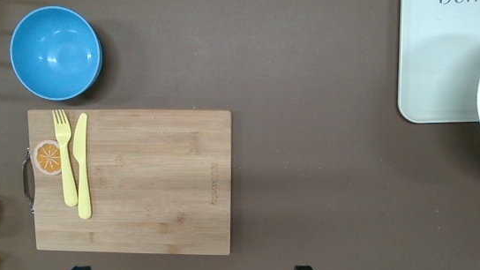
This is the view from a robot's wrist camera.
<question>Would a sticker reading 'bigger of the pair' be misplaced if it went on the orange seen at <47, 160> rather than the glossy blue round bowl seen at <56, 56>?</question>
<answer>yes</answer>
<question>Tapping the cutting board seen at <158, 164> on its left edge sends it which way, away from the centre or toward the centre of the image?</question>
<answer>toward the centre</answer>
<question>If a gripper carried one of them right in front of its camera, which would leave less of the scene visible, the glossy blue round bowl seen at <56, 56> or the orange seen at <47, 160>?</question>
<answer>the glossy blue round bowl</answer>
